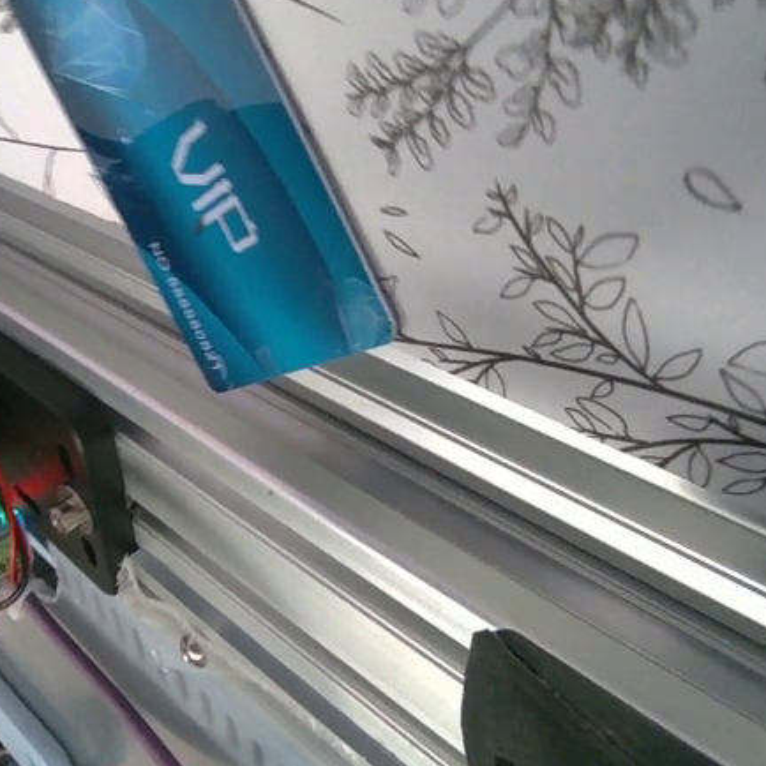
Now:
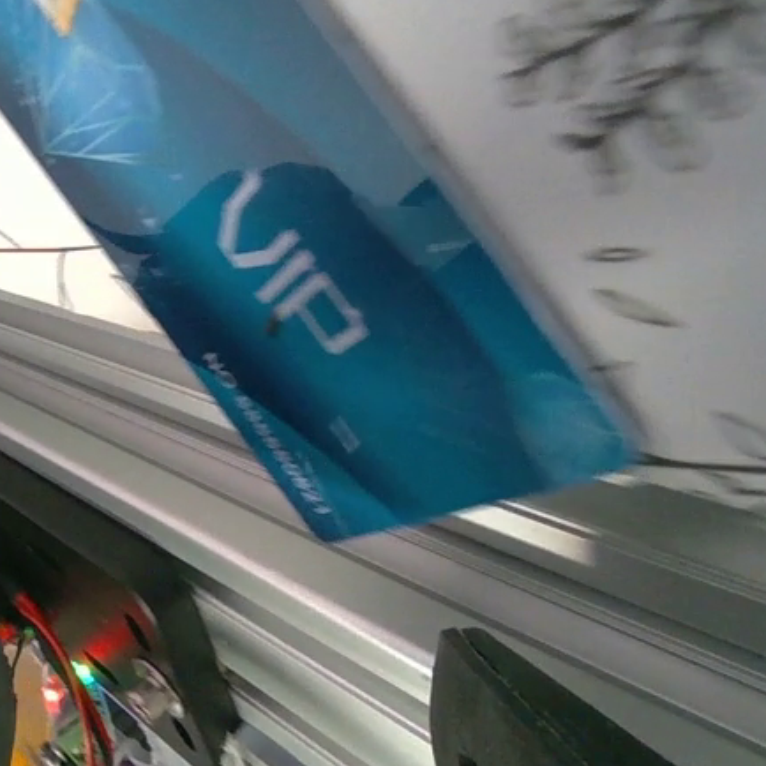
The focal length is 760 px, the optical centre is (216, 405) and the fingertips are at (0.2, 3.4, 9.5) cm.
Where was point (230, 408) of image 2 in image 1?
[163, 285]
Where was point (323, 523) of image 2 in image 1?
[215, 377]
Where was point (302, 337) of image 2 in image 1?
[218, 238]
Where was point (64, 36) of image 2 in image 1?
out of view
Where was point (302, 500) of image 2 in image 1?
[204, 359]
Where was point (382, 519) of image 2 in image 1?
[253, 376]
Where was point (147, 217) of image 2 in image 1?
[124, 136]
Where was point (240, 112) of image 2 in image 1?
[197, 79]
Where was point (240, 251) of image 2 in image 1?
[186, 172]
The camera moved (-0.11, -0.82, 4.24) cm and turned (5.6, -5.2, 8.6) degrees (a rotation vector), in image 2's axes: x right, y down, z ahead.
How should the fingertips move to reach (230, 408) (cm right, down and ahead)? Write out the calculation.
Match in image 1: (163, 285)
Lens distortion: small
Without the rotation = (163, 285) rotated by (-5.6, 5.2, -8.6) degrees = (220, 364)
Disparity in y = 364 - 408 = -44 px
Pixels from centre = 364 - 405 = -41 px
Depth = (focal length × move down - pixels from centre × move ahead) / disparity = (760 × (-0.82) - (-41) × 4.24) / (-44) = (-623.2 - (-173.84)) / (-44) = -449.36 / (-44) = 10.2 cm
Right of the camera = (x - centre x) × depth / focal length = (230 - 216) × 10.2 / 760 = 0.2 cm
Down from the camera = (y - centre y) × depth / focal length = (408 - 405) × 10.2 / 760 = 0.0 cm
From the fingertips = (right, down, depth) - fingertips = (0.2, 0.0, 10.2) - (0.2, 3.4, 9.5) = (0.0, -3.4, 0.7) cm
If I closed now, would that point be between the fingertips? no
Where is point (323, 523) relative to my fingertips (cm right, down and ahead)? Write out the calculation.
Match in image 1: (215, 377)
Lens distortion: small
Without the rotation = (215, 377) rotated by (-5.6, 5.2, -8.6) degrees = (285, 446)
Disparity in y = 446 - 523 = -77 px
Pixels from centre = 446 - 405 = 41 px
Depth = (focal length × move down - pixels from centre × move ahead) / disparity = (760 × (-0.82) - 41 × 4.24) / (-77) = (-623.2 - 173.84) / (-77) = -797.04 / (-77) = 10.4 cm
Right of the camera = (x - centre x) × depth / focal length = (323 - 216) × 10.4 / 760 = 1.5 cm
Down from the camera = (y - centre y) × depth / focal length = (523 - 405) × 10.4 / 760 = 1.6 cm
From the fingertips = (right, down, depth) - fingertips = (1.5, 1.6, 10.4) - (0.2, 3.4, 9.5) = (1.3, -1.8, 0.9) cm
If I closed now, would that point be between the fingertips? no
